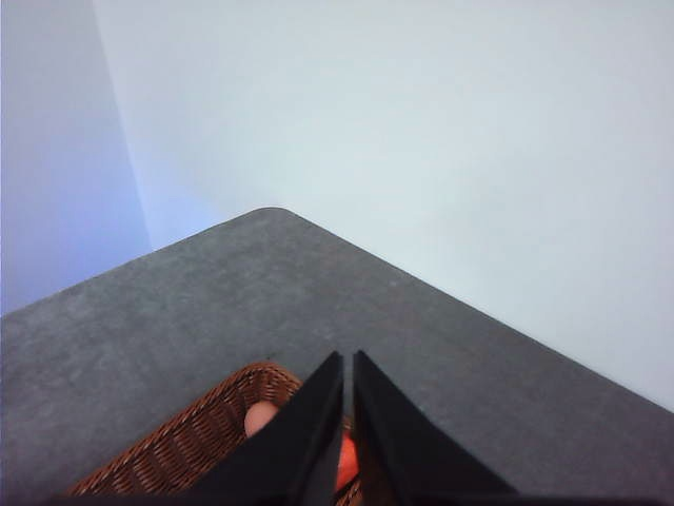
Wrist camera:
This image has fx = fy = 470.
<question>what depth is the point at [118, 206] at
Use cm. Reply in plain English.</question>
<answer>In camera coordinates, the point at [118, 206] has a depth of 123.0 cm.</answer>
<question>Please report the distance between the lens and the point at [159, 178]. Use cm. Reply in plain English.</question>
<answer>The distance between the lens and the point at [159, 178] is 130.8 cm.</answer>
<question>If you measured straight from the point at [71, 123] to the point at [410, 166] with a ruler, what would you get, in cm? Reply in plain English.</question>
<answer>The straight-line distance between the point at [71, 123] and the point at [410, 166] is 80.9 cm.</answer>
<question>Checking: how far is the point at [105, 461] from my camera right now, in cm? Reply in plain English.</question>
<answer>Looking through the camera, the point at [105, 461] is about 51.0 cm away.</answer>
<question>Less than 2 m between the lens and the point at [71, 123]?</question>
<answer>Yes</answer>
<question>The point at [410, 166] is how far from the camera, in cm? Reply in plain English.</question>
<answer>The distance from the camera to the point at [410, 166] is 72.1 cm.</answer>
